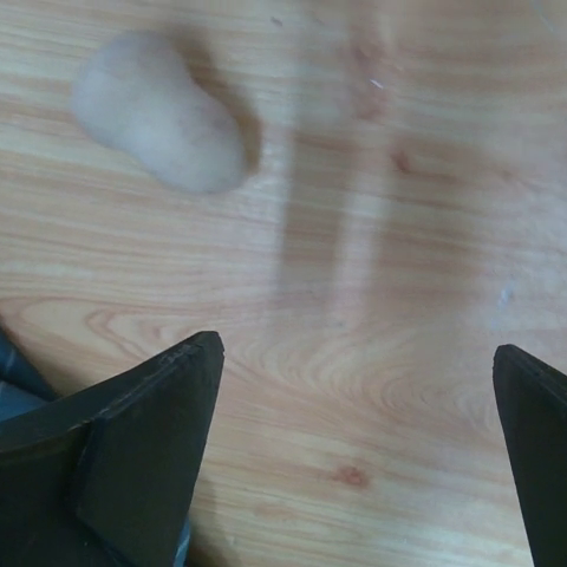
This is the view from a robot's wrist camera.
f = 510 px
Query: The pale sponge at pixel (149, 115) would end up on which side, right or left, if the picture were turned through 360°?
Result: left
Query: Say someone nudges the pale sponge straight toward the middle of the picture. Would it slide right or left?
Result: right
